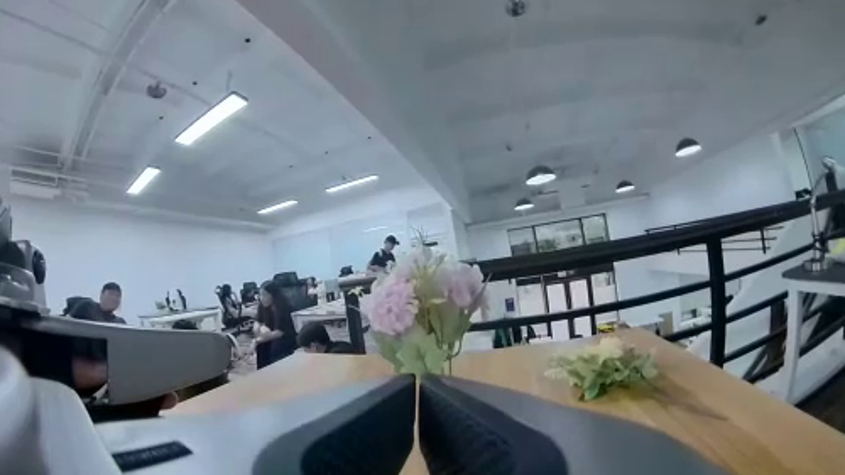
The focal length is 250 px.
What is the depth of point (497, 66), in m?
3.036
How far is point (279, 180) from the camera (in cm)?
557.0
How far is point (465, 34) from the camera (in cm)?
247.7
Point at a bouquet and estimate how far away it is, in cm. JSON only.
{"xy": [419, 306], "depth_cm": 21.2}
